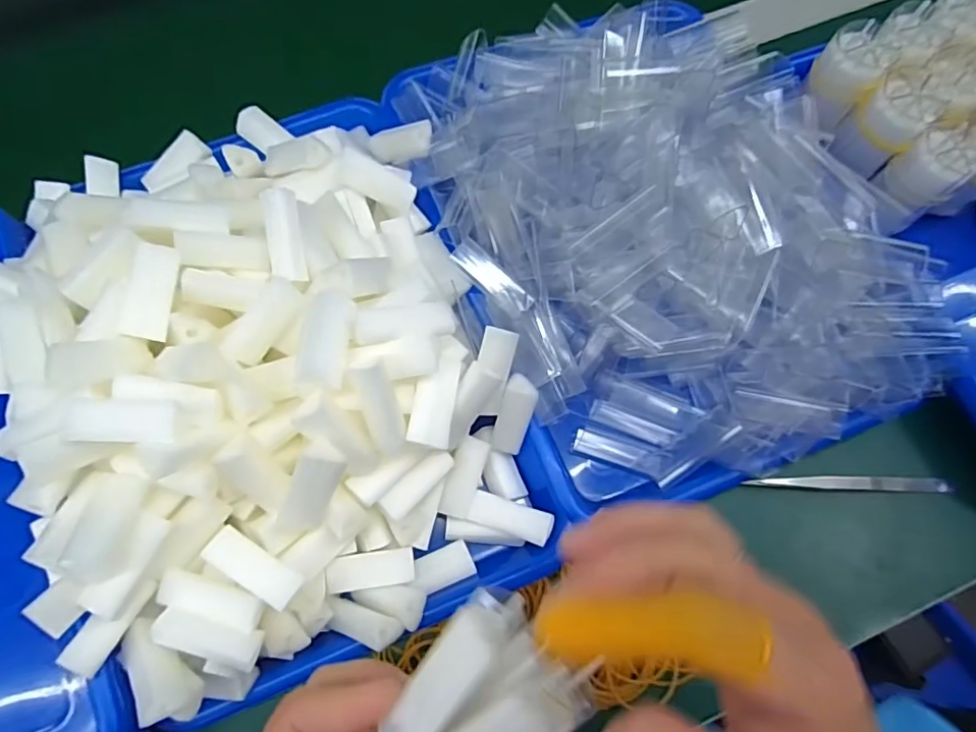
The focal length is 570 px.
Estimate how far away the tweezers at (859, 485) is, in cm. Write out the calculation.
Opposite edges: (743, 482), (951, 488)
Real size across the view ≈ 12.7 cm
Apparent size = √((951 - 743)² + (488 - 482)²) = 208 px
Depth = focal length × real size / apparent size = 570 × 12.7 / 208 = 34.8 cm
